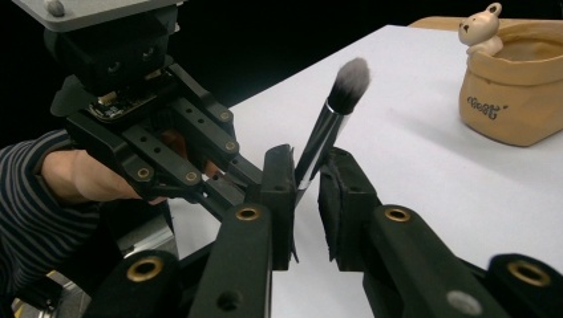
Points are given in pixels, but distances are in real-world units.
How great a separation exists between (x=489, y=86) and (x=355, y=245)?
0.224 metres

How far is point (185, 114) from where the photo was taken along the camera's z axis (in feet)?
0.523

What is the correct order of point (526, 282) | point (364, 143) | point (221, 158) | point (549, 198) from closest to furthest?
point (526, 282) < point (221, 158) < point (549, 198) < point (364, 143)

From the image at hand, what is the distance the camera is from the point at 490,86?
0.228 metres

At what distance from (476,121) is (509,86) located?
0.047m

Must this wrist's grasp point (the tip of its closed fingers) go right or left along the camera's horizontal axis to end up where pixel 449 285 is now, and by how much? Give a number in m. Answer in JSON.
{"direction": "right", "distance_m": 0.020}

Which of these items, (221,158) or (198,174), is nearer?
(198,174)

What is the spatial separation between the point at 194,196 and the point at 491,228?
197 millimetres

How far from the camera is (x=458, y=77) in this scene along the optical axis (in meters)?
0.351

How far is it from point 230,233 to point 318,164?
3.9 cm

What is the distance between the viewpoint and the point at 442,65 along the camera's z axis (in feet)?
1.265

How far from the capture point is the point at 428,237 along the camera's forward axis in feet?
0.204

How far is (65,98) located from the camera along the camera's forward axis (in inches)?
5.77

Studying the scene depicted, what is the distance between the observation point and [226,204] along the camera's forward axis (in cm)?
13.6

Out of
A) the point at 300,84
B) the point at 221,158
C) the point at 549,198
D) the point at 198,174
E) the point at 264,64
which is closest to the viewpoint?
the point at 198,174

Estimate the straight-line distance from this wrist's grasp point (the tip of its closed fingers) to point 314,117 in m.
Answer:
0.289

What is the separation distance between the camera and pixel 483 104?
0.241m

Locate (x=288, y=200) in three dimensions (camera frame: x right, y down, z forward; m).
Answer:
(0.002, 0.011, 0.076)

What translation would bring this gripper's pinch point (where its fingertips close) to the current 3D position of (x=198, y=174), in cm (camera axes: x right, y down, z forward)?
(-4.8, -0.1, 2.6)

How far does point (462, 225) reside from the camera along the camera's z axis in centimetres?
20.4

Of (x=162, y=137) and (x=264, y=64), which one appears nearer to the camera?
(x=162, y=137)

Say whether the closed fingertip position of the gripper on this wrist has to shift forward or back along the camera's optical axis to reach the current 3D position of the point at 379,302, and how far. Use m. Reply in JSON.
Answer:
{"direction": "back", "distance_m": 0.040}

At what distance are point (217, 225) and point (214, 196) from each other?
16.4 cm

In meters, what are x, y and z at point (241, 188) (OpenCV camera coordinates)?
(-0.020, 0.014, 0.144)

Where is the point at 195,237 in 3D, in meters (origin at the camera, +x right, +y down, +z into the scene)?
(-0.084, 0.078, 0.288)

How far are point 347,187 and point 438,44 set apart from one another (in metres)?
0.463
